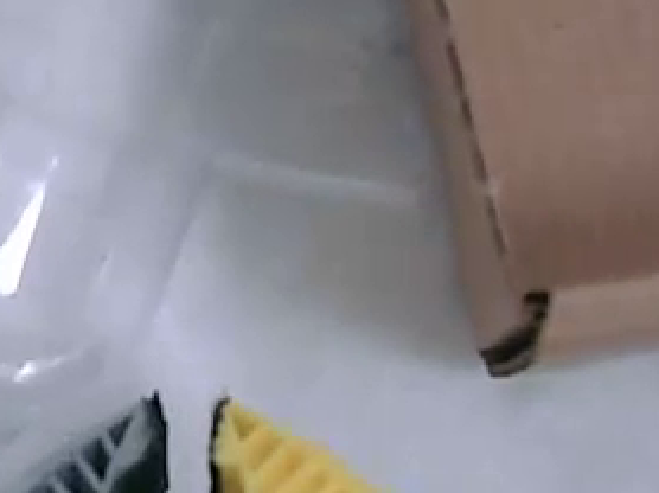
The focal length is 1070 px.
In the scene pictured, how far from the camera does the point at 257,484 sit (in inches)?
4.46

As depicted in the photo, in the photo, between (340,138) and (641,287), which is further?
(340,138)

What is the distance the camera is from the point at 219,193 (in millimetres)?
146

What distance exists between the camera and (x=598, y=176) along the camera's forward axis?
0.141 meters

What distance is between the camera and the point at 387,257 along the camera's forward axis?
14.4 cm

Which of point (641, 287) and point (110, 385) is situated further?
point (110, 385)

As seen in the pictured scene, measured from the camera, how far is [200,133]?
0.485 ft

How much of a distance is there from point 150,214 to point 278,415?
1.29 inches

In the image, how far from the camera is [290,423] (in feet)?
0.462

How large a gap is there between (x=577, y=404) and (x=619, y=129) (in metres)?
0.036

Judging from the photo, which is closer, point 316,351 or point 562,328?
point 562,328

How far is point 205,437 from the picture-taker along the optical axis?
0.462ft

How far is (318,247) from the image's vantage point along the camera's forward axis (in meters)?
0.145

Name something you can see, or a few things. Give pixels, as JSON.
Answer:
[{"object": "clear bottle", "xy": [46, 129]}]

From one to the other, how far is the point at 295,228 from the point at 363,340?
18mm

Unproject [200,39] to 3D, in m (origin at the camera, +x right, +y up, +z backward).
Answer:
(-0.018, 0.029, -0.151)

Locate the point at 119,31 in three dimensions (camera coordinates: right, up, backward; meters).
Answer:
(-0.030, 0.031, -0.151)
